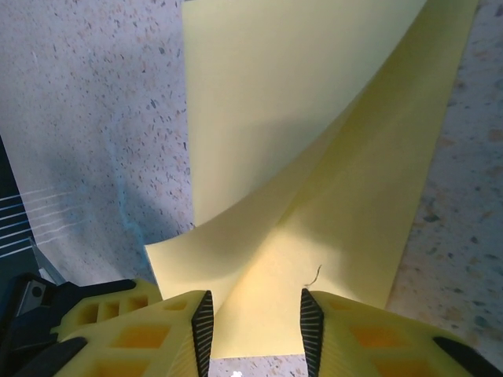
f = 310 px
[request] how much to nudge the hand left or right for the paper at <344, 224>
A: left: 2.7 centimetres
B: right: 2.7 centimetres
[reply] B
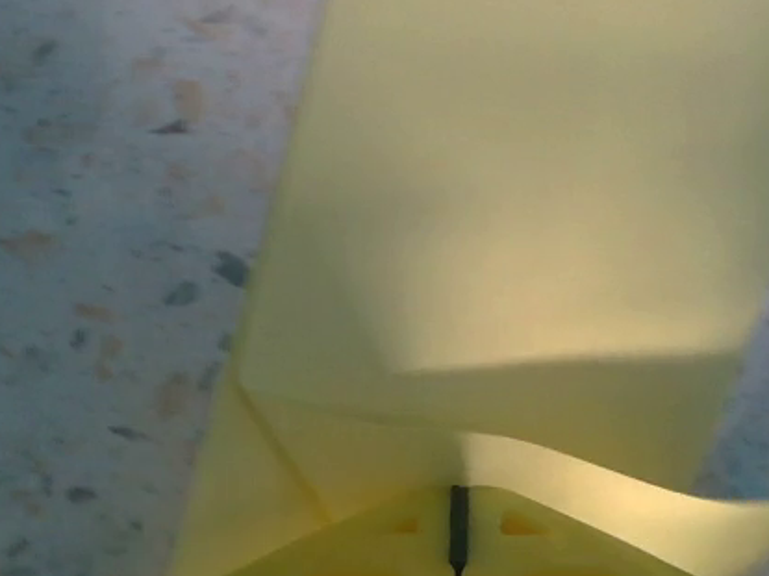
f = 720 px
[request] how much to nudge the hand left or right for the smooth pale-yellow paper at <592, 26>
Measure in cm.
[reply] Right: 1.7 centimetres
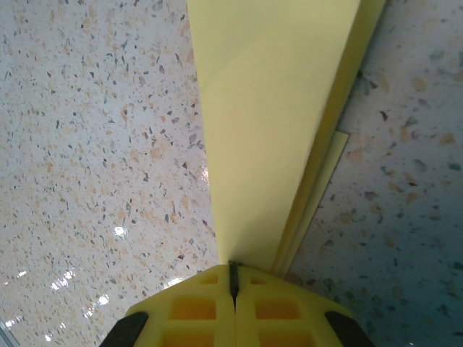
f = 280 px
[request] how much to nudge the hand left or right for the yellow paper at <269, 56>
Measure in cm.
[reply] Right: 0.8 centimetres
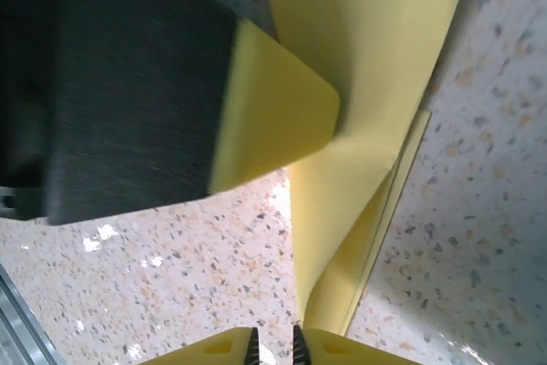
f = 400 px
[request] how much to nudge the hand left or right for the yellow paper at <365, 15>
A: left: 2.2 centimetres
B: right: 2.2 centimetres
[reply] B
